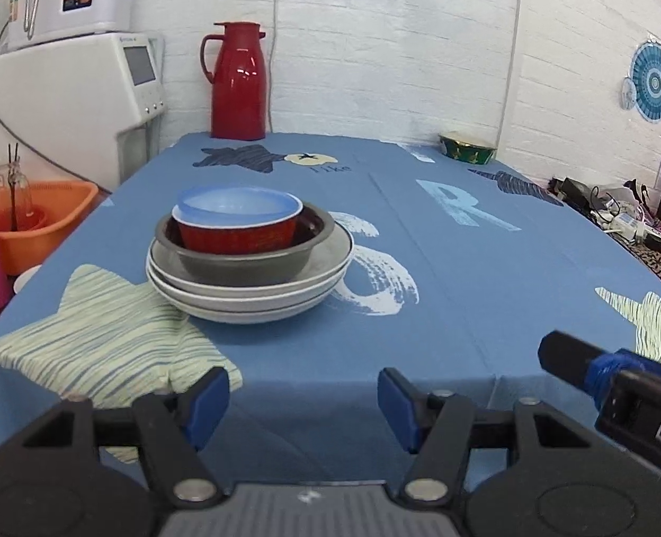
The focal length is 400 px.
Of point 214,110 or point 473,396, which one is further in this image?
point 214,110

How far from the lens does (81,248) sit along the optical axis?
0.39 metres

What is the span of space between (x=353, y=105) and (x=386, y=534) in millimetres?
1064

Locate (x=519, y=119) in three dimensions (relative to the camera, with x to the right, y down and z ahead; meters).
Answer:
(0.580, -0.454, 1.050)

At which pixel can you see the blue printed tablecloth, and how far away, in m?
(406,256), 0.440 m

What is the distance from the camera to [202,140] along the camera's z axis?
874 millimetres

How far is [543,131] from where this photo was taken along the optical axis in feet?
3.52

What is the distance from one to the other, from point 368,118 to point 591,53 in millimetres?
816

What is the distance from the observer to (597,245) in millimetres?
566

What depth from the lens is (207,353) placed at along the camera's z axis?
0.892ft

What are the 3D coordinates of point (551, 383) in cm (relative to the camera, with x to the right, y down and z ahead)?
(18.9, 9.6, 29.0)

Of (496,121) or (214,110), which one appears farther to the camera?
(496,121)

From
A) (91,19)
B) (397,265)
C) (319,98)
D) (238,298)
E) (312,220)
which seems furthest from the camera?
(319,98)

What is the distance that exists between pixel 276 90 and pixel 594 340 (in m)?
0.92

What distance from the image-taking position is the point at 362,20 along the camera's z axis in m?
0.88

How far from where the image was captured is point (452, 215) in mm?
575

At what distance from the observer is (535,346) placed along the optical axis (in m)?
0.32

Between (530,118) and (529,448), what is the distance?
1245mm
